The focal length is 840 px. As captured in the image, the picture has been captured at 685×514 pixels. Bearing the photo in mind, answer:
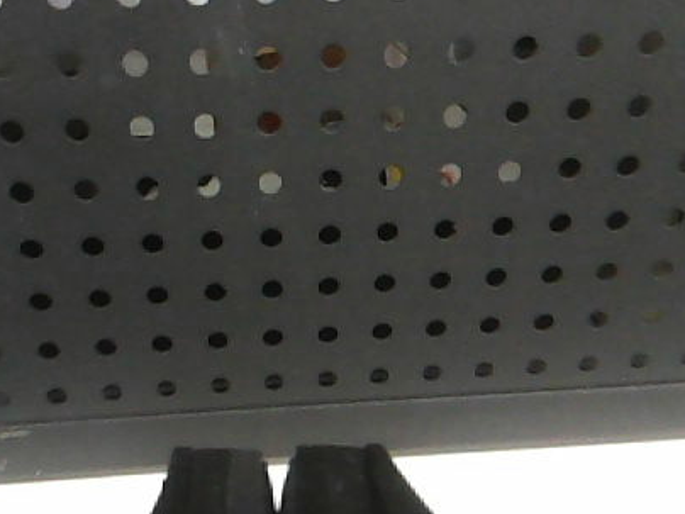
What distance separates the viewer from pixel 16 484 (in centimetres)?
25.1

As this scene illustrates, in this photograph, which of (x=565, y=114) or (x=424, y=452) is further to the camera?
(x=424, y=452)

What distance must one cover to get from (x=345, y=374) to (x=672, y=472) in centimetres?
10.7

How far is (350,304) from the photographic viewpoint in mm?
245

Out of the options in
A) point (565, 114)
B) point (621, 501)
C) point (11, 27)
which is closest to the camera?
point (11, 27)

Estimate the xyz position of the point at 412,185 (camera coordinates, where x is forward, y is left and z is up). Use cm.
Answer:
(23.1, -1.9, 1.9)

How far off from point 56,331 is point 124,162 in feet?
0.180

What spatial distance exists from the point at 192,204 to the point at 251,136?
24 mm

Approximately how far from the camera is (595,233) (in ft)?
0.809

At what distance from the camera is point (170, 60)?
0.680 feet

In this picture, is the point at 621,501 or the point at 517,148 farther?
the point at 621,501

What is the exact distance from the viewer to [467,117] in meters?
0.225

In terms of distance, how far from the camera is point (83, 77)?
0.675ft

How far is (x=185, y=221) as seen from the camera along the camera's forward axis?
0.740 feet

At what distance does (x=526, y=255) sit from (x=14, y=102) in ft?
0.474

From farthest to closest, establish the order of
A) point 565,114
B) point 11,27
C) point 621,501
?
point 621,501 > point 565,114 > point 11,27

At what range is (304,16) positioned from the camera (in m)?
0.208

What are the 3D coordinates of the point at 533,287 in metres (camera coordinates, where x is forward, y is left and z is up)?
(0.251, -0.055, -0.009)

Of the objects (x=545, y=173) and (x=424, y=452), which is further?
(x=424, y=452)

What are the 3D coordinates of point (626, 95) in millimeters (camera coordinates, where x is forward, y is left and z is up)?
(230, -74, 42)

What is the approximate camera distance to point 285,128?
0.219m

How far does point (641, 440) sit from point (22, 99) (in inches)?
8.52

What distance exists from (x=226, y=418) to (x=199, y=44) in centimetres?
11.2
